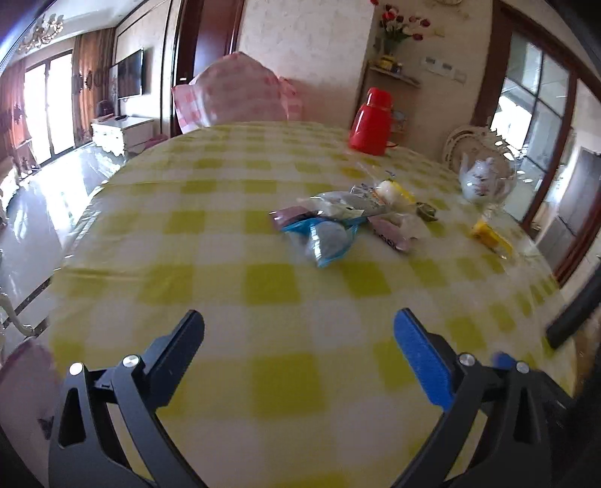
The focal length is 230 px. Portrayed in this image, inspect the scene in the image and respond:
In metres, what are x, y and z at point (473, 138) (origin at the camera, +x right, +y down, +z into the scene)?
(1.119, -0.707, 1.050)

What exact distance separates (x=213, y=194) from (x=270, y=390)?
0.316 m

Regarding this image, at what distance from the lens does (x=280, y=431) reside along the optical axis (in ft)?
0.437

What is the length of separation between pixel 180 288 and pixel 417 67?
173.4cm

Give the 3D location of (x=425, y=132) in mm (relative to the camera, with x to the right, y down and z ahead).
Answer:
(850, -785, 1265)

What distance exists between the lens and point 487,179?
536 millimetres

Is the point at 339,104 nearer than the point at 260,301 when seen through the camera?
No

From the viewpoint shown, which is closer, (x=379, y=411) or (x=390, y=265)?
(x=379, y=411)

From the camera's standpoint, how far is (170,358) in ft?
0.239

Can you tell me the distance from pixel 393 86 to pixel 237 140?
125.1 cm

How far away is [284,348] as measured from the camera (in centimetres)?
19.1

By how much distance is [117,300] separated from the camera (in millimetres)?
183

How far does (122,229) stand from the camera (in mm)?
263

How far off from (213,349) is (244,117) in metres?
1.214

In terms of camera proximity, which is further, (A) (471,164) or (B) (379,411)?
(A) (471,164)

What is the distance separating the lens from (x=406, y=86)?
1.146 metres

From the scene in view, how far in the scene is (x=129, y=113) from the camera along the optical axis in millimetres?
2489

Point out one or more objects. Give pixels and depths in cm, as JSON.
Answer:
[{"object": "blue packet", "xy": [323, 237], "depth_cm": 26.4}, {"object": "desk", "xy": [225, 233], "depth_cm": 29.5}]
